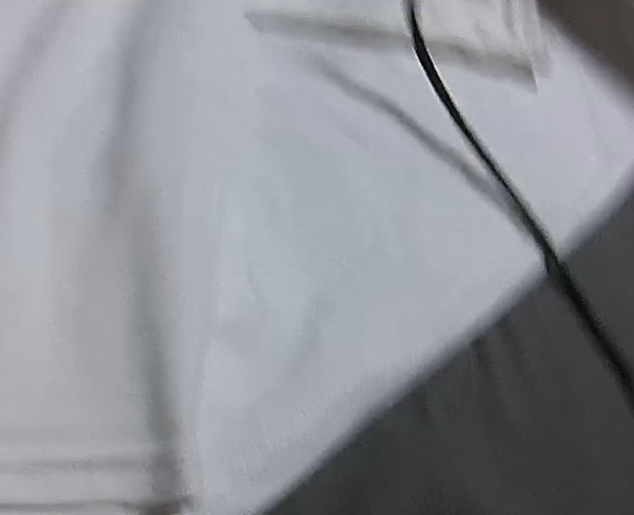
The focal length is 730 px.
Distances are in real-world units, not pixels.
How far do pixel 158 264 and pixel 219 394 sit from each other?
0.04m

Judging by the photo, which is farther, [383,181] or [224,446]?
[383,181]

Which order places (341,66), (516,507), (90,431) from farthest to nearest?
(341,66) > (516,507) > (90,431)

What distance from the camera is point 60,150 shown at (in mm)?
217

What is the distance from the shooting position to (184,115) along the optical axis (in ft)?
0.78

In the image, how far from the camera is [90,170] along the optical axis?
0.22 metres

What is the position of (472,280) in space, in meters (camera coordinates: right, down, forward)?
(0.057, 0.007, 0.264)

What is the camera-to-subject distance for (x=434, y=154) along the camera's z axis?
287mm

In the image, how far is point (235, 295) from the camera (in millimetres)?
227

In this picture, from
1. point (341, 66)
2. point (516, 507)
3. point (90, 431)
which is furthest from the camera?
point (341, 66)

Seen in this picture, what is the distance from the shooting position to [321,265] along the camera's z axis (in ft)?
0.80

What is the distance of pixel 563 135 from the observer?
12.74 inches

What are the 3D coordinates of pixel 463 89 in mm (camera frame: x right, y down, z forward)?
(65, -74, 313)

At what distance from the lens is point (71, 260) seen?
20.2cm

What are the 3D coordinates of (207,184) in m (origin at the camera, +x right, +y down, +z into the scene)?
(-0.035, -0.024, 0.232)

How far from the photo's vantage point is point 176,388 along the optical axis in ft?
0.64

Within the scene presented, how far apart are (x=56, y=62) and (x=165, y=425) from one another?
0.425 feet

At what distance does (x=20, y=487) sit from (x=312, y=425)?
8.9cm

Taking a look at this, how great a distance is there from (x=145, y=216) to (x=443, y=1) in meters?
0.20

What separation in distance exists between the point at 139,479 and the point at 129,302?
0.167ft

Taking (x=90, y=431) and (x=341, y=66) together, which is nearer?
(x=90, y=431)

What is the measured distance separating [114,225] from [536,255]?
0.16 m

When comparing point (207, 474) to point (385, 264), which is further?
point (385, 264)
